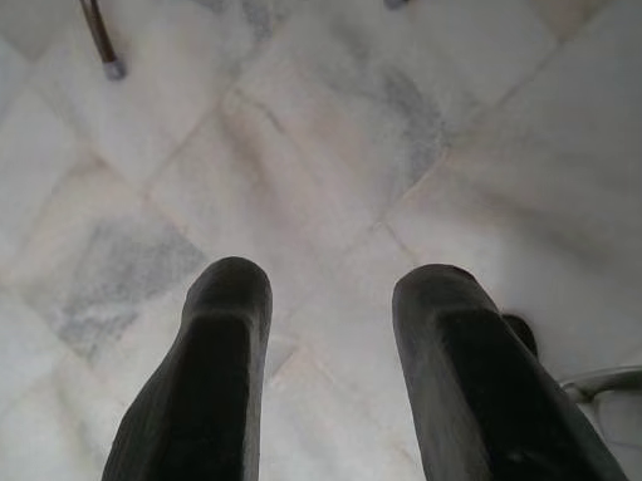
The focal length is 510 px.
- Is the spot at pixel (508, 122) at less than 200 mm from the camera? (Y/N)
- N
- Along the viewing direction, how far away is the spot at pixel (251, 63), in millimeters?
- 639 mm
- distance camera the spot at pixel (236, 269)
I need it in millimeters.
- 88 mm
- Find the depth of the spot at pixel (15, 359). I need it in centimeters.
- 68.1 cm
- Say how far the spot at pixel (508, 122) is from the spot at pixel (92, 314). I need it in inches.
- 22.4 in
